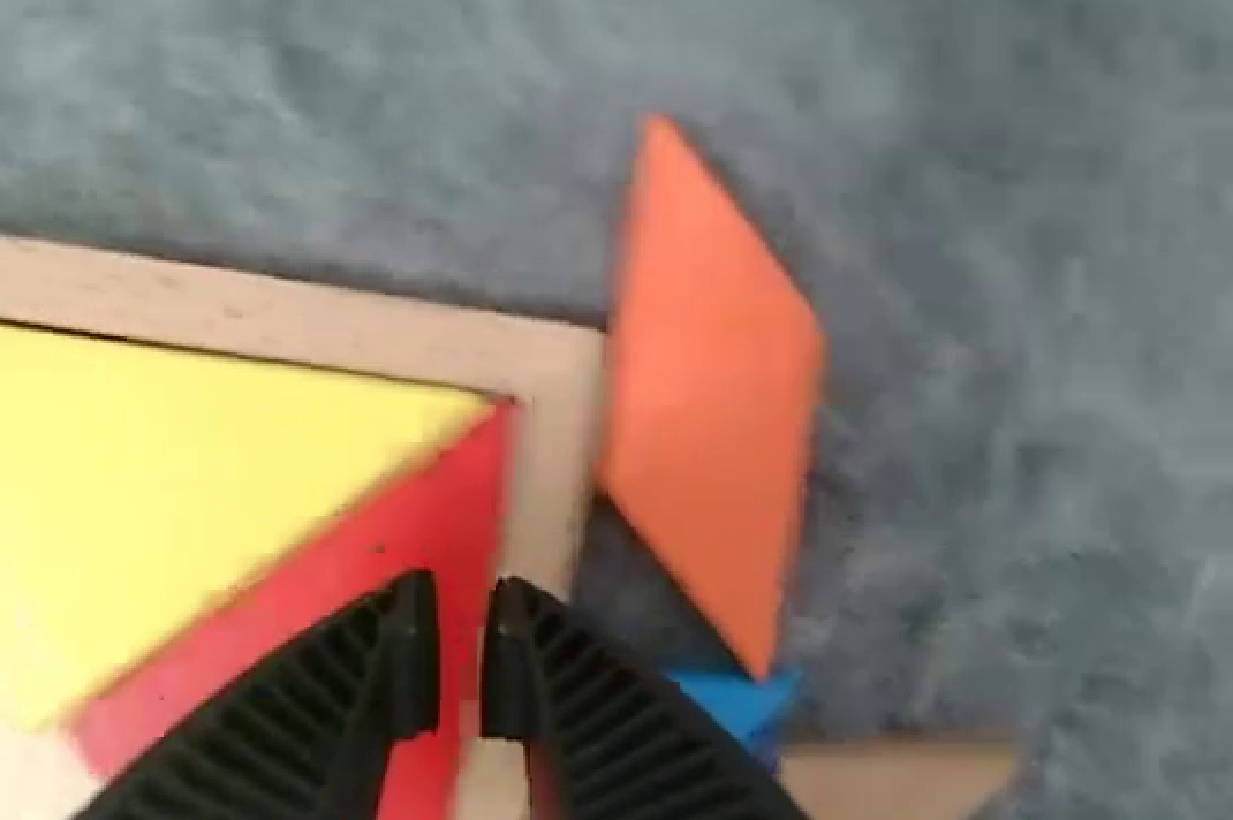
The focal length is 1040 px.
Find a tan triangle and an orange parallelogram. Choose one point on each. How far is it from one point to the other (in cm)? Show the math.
Tan triangle: pixel (890, 786), depth ≈ 14.1 cm
Orange parallelogram: pixel (710, 385), depth ≈ 13.6 cm
Gap across the image ≈ 6.0 cm
Depth gap = 14.1 − 13.6 = 0.5 cm
Straight-line distance = √(gap across the image² + depth gap²) = √(6.0² + 0.5²) = 6.0 cm
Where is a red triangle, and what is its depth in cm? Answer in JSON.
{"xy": [432, 507], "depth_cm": 13.4}
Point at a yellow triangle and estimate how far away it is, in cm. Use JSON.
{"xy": [107, 466], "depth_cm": 13.0}
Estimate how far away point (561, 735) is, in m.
0.101
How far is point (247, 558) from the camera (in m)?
0.132
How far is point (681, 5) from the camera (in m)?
0.140
